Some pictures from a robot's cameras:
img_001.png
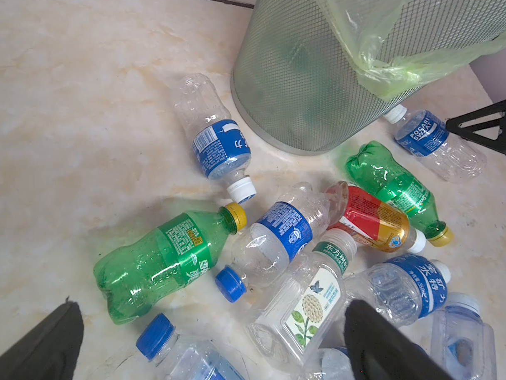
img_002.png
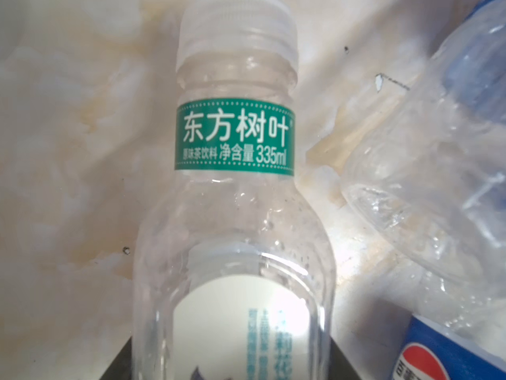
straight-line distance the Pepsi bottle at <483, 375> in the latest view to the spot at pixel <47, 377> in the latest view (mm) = 181
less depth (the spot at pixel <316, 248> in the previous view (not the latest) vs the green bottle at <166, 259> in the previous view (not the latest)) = green bottle at <166, 259> in the previous view (not the latest)
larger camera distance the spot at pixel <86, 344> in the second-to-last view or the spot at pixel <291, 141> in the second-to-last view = spot at pixel <291, 141> in the second-to-last view
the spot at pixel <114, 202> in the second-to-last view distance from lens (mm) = 304
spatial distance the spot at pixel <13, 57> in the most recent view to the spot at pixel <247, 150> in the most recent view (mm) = 129
